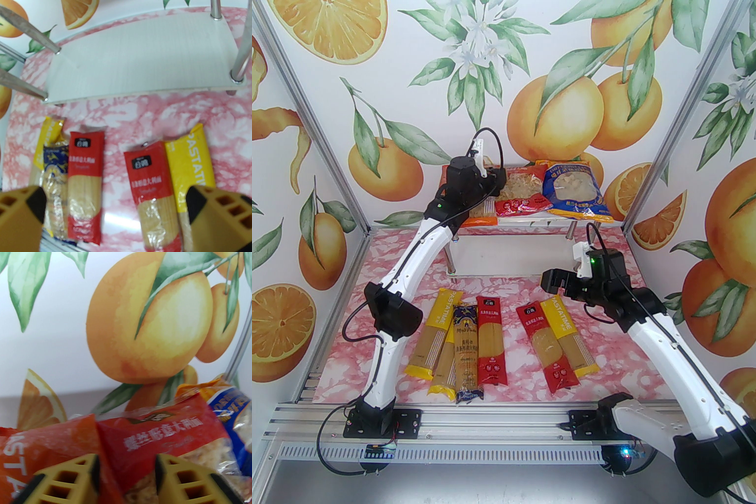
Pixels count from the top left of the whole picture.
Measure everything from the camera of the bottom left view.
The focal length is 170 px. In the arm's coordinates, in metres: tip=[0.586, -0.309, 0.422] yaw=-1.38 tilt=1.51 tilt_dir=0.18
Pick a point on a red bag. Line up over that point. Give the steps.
Red bag: at (160, 433)
Going straight down, the gripper lands at: (111, 471)
Offset right in the image ≈ 0.036 m
Offset up in the image ≈ 0.031 m
Image right, in the arm's axes = (cos(yaw), sin(yaw)) = (cos(-1.38), sin(-1.38)) = (0.190, -0.982)
Image up, in the arm's axes = (-sin(yaw), cos(yaw)) = (0.982, 0.190)
Move = offset right · image right + offset up · image up = 0.036 · (0.190, -0.982) + 0.031 · (0.982, 0.190) = (0.037, -0.029) m
Goal = tip + move = (0.586, -0.309) + (0.037, -0.029) = (0.623, -0.338) m
Distance to move = √(0.037² + (-0.029)²) = 0.047 m
Lined up before moving (within 0.02 m)? 0.047 ≥ 0.02, so no
